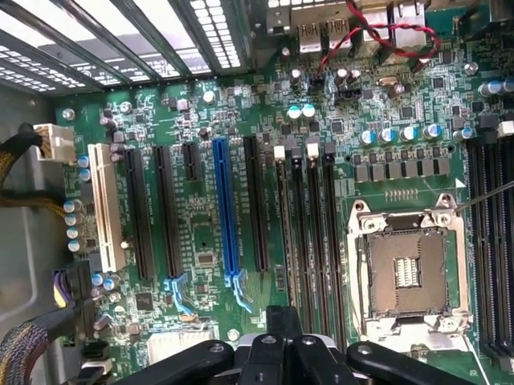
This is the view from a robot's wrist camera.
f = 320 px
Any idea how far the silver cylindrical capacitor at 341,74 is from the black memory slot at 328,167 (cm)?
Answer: 5.8 centimeters
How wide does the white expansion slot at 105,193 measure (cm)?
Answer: 1.5 centimeters
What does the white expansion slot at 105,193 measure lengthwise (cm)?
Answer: 8.5 centimeters
